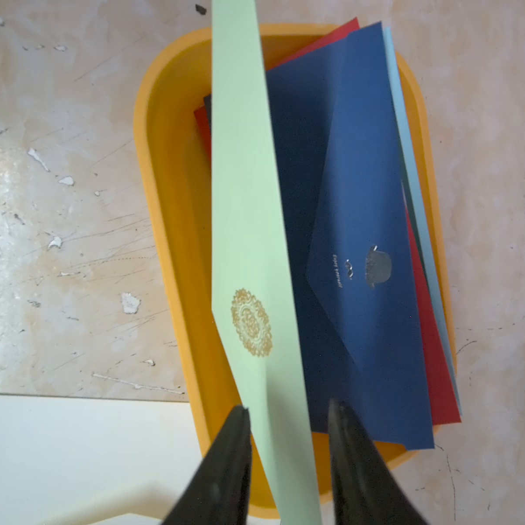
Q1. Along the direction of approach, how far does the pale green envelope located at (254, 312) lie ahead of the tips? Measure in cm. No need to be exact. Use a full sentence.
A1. The gripper's remaining advance to be level with the pale green envelope located at (254, 312) is 3 cm.

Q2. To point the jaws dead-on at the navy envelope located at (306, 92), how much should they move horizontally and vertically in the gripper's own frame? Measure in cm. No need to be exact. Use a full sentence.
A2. The in-plane displacement from the gripper axis to the navy envelope located at (306, 92) amounts to 1 cm right and 9 cm up.

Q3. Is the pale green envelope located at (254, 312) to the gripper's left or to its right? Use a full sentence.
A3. In the photo, the pale green envelope located at (254, 312) is found to the left of the gripper.

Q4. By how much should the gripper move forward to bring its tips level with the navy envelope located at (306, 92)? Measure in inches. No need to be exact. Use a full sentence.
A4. Along the gripper's pointing direction, the navy envelope located at (306, 92) lies ahead of the fingertips by 4 in.

